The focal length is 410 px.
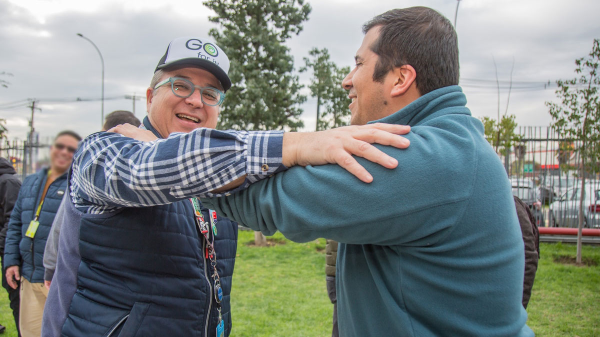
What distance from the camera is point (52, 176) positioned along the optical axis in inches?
112

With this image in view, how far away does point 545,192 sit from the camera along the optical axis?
11016 millimetres

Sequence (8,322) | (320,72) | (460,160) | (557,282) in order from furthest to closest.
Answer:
(320,72)
(557,282)
(8,322)
(460,160)

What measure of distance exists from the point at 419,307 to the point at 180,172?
32.1 inches

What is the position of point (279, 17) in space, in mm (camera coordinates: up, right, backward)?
(5626, -752, -15109)

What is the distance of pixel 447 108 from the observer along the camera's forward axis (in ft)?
4.40

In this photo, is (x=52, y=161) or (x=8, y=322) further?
(x=8, y=322)

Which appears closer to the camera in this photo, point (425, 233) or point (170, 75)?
point (425, 233)

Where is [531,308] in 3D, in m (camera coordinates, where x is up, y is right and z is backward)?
(-2.13, 3.51, -6.18)

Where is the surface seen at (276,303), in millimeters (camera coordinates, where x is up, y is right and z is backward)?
(-2161, -379, -6488)

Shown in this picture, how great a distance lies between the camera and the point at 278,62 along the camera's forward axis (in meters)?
15.3

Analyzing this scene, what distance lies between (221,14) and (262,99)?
3475 millimetres

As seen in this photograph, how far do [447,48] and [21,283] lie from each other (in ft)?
14.4

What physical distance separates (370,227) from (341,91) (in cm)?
1878

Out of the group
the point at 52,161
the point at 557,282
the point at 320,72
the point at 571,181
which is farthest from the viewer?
the point at 320,72

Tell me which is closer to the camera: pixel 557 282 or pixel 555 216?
pixel 557 282

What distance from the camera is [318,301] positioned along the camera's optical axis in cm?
659

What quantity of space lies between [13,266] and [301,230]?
4123 mm

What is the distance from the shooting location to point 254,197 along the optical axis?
48.7 inches

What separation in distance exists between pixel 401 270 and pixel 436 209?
248mm

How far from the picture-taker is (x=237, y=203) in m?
1.26

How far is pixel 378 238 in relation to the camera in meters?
1.17

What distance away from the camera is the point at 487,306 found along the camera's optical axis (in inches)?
47.6
